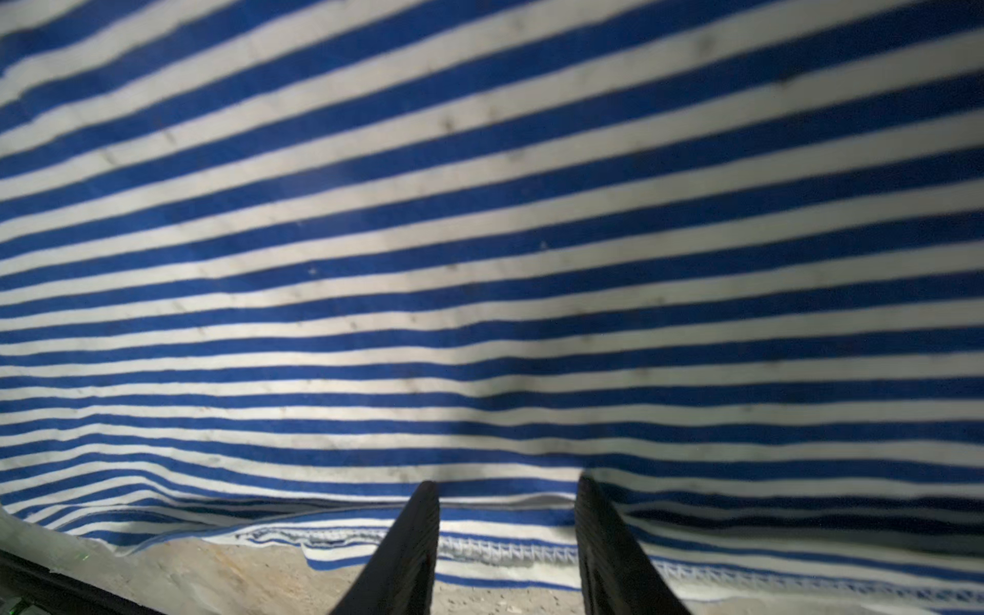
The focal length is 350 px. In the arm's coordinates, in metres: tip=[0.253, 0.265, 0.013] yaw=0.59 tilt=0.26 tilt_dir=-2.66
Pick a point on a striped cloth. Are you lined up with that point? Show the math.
Striped cloth: at (487, 246)
Where the gripper would land: (508, 473)
Gap right in the picture: about -0.005 m
Gap up in the picture: about 0.065 m
Picture right, in the arm's axes = (cos(yaw), sin(yaw)) = (cos(0.59), sin(0.59)) = (0.831, 0.556)
Picture up, in the arm's axes = (-sin(yaw), cos(yaw)) = (-0.556, 0.831)
Move = gap right * picture right + gap up * picture up = -0.005 * (0.831, 0.556) + 0.065 * (-0.556, 0.831) = (-0.040, 0.051) m
New position = tip + move = (0.253, 0.265) + (-0.040, 0.051) = (0.213, 0.316) m
Length of the move = sqrt((-0.040)^2 + 0.051^2) = 0.065 m
Lined up (within 0.02 m)? 0.065 >= 0.02, so no
